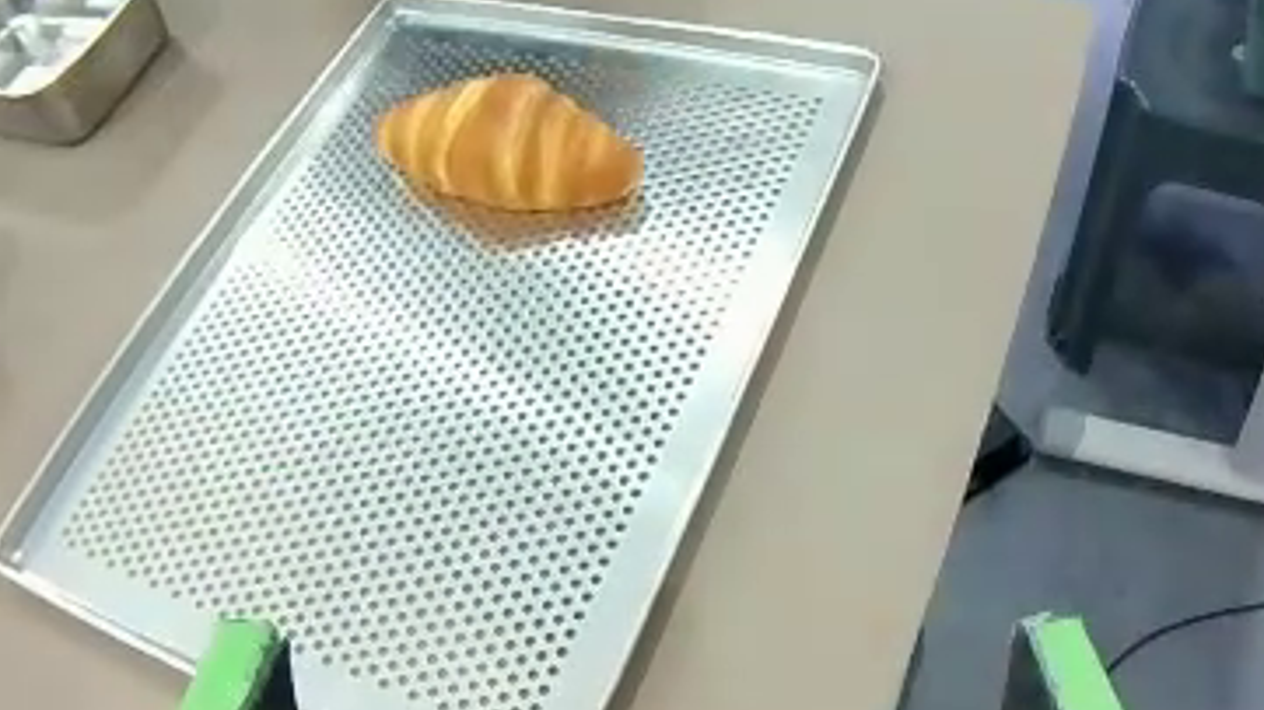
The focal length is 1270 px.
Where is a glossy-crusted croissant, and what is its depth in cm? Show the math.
Pixel: (512, 148)
Edges: (505, 71), (512, 218)
Apparent span = √((512 - 505)² + (218 - 71)²) = 147 px
Actual span ≈ 7.1 cm
Distance from the camera = focal length × actual span / apparent span = 1270 × 7.1 / 147 = 61.3 cm
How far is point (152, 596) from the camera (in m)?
0.520
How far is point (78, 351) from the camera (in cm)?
62.1
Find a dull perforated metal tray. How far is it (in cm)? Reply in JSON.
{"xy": [439, 477], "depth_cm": 53.3}
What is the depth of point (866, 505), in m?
0.490
